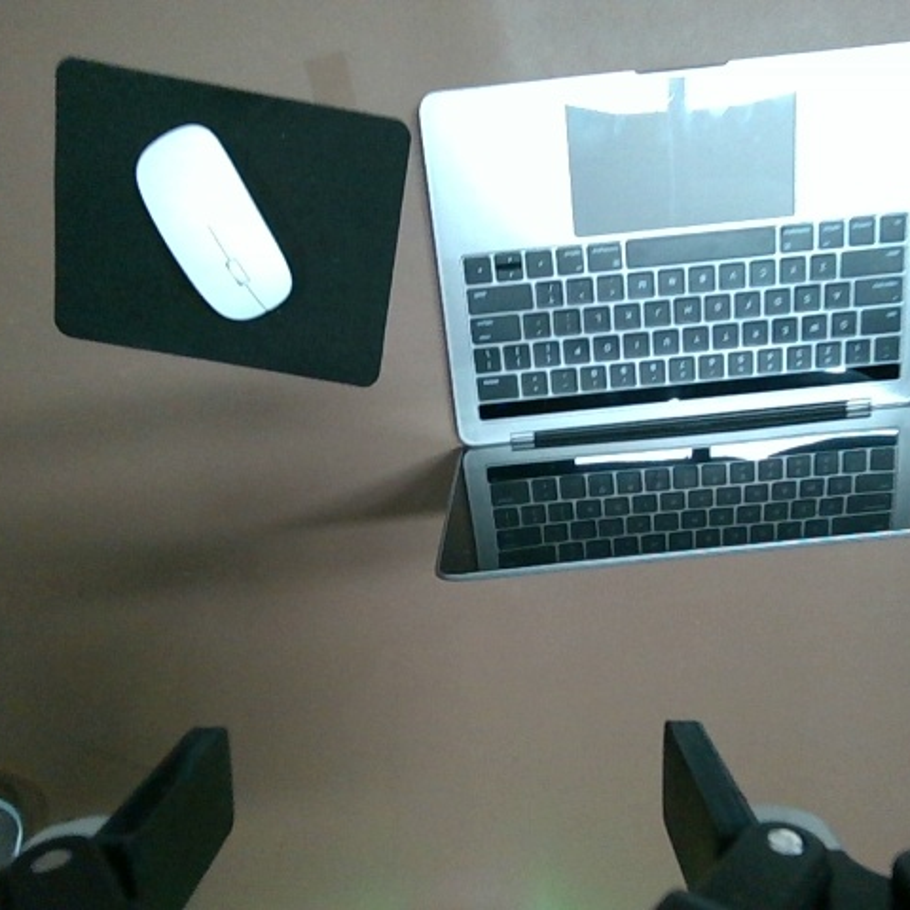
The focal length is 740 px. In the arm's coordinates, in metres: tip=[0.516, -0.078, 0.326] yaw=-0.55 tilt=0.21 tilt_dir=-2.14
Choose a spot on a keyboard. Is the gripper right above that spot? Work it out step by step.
Keyboard: at (742, 304)
Where the gripper would land: (482, 411)
Error right in the picture ≈ 0.164 m
Error up in the picture ≈ 0.065 m
Picture right, in the arm's axes = (cos(yaw), sin(yaw)) = (cos(-0.55), sin(-0.55)) = (0.853, -0.523)
Picture up, in the arm's axes = (-sin(yaw), cos(yaw)) = (0.523, 0.853)
Move = error right × picture right + error up × picture up = 0.164 × (0.853, -0.523) + 0.065 × (0.523, 0.853) = (0.174, -0.030) m
Goal = tip + move = (0.516, -0.078) + (0.174, -0.030) = (0.690, -0.108) m
Distance to move = √(0.174² + (-0.030)²) = 0.177 m
Lined up (within 0.02 m)? 0.177 ≥ 0.02, so no
